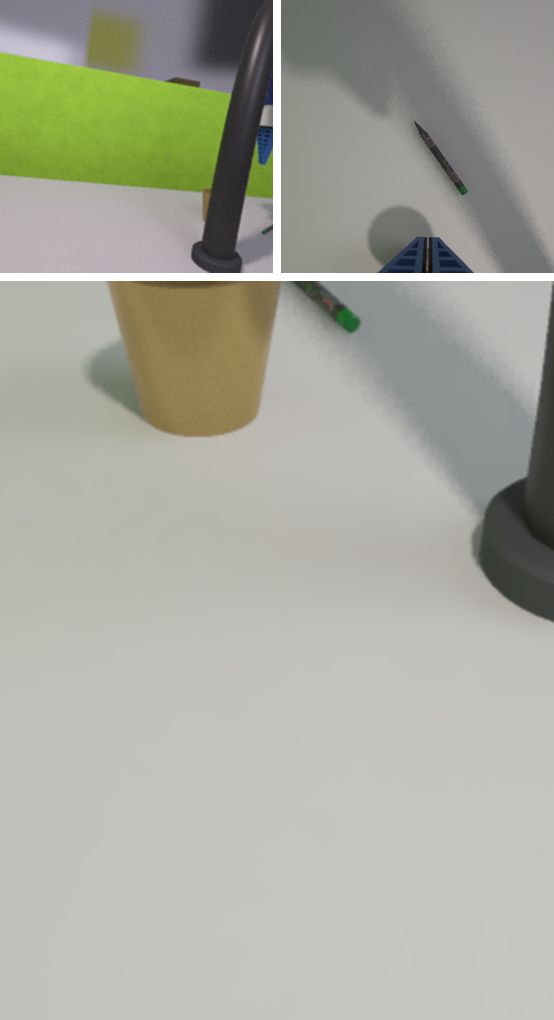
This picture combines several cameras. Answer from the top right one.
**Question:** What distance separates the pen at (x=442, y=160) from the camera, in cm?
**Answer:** About 30.9 cm.

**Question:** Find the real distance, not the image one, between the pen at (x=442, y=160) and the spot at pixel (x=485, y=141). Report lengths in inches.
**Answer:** About 2.5 in.

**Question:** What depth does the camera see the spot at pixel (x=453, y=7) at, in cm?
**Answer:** About 33.2 cm.

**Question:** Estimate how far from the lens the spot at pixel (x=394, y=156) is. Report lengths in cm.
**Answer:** About 32.4 cm.

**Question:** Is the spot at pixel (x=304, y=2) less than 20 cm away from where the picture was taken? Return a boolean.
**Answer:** False

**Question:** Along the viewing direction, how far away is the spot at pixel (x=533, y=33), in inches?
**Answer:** About 12.7 in.

